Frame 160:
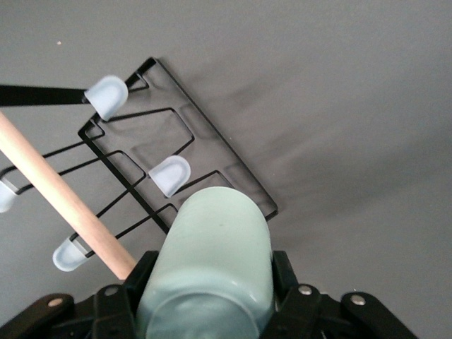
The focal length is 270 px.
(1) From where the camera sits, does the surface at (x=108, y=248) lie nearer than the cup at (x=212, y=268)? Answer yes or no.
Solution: no
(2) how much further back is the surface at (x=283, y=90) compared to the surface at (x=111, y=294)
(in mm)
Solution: 187 mm
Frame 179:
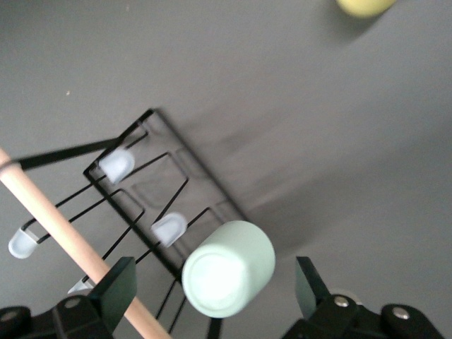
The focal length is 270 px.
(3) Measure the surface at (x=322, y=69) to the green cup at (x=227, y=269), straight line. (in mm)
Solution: 249 mm
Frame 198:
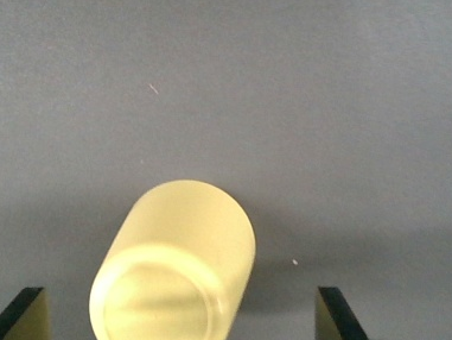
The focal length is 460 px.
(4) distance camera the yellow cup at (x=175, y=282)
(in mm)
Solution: 173 mm
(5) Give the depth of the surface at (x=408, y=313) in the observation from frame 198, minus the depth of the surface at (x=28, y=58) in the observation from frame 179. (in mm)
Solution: -77 mm
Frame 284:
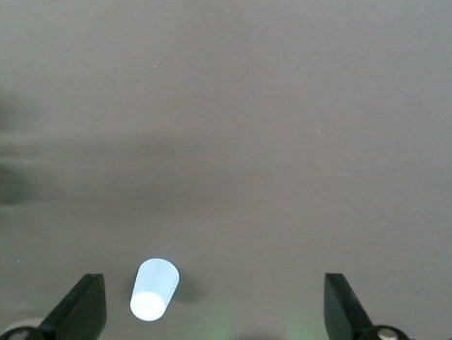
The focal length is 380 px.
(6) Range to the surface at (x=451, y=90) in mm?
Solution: 559 mm
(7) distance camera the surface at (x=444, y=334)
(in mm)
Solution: 725 mm
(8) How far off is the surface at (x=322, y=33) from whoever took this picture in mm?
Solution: 537 mm
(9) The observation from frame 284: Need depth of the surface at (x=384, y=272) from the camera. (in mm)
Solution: 680 mm
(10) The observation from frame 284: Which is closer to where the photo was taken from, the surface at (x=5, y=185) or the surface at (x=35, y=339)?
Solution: the surface at (x=35, y=339)
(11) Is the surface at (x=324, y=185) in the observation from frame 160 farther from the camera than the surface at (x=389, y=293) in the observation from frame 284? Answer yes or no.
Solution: no
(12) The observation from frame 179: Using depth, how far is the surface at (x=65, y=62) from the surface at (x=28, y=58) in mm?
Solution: 48 mm
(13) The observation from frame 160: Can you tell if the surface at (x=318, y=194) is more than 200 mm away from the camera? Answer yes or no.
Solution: yes
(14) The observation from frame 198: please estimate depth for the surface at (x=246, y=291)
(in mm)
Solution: 265 mm
